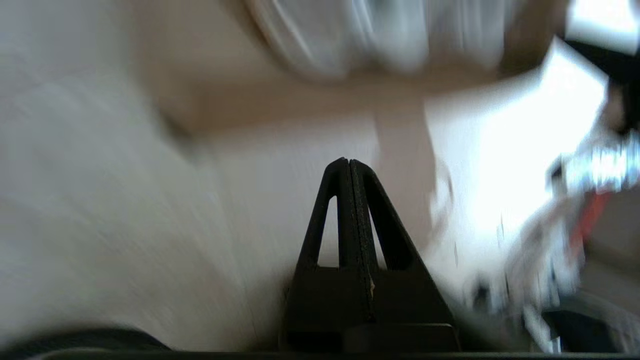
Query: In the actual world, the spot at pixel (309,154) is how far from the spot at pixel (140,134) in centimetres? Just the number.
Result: 17.8
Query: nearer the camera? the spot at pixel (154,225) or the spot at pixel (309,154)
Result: spot at pixel (154,225)
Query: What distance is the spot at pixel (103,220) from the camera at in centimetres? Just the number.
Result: 27.4
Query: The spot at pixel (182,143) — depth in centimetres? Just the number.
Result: 28.5
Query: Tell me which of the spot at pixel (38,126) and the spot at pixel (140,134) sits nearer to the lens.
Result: spot at pixel (38,126)
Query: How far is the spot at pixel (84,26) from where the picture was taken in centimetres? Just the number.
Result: 21.1
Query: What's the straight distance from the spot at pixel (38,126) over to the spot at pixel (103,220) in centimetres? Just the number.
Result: 8.9
